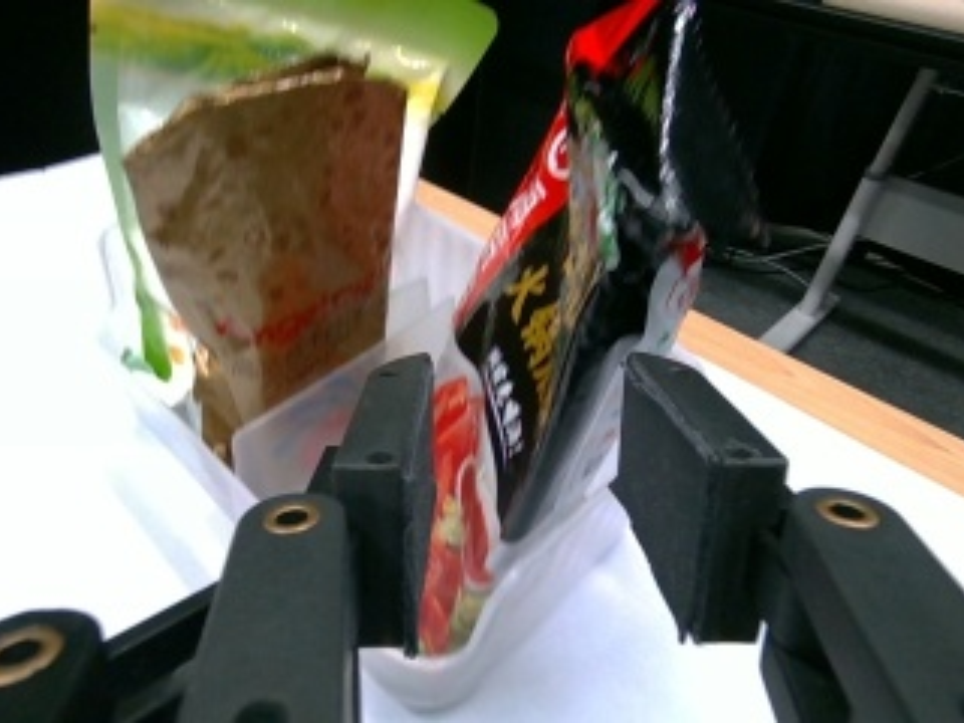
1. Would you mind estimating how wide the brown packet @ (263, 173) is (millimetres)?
78
